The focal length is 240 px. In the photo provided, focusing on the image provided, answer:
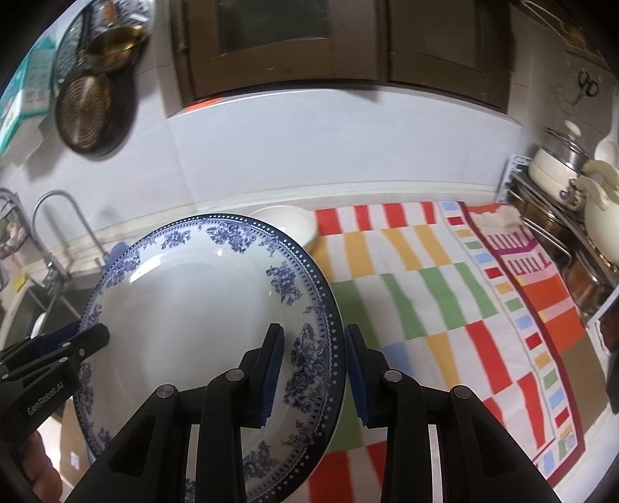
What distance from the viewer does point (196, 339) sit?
0.451ft

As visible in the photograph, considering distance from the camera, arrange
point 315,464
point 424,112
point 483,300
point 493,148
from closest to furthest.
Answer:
point 315,464, point 483,300, point 424,112, point 493,148

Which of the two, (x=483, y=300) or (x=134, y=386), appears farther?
(x=483, y=300)

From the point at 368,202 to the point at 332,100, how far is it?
20.8 centimetres

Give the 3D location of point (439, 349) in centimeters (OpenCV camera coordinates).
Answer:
(15.9, 10.5, 25.8)

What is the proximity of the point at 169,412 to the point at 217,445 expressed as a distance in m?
0.021

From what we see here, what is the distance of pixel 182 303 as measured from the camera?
152 mm

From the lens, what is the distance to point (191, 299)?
0.153 metres

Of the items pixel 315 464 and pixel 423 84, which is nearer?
pixel 315 464

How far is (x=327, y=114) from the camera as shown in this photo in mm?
342

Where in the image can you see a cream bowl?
(286, 224)

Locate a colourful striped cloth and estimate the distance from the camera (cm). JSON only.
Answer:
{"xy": [425, 294], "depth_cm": 31.9}

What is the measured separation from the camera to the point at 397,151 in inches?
15.67

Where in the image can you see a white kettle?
(596, 201)

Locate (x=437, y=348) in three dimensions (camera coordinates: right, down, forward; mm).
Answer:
(156, 104, 259)

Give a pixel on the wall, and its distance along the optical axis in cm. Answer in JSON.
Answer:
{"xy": [153, 122], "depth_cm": 29.5}

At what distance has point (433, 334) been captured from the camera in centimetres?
27.3

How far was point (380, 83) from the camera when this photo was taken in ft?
1.113

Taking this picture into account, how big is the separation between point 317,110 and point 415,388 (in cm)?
40.2

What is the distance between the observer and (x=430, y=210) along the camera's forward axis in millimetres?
443

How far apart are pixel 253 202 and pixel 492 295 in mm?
461
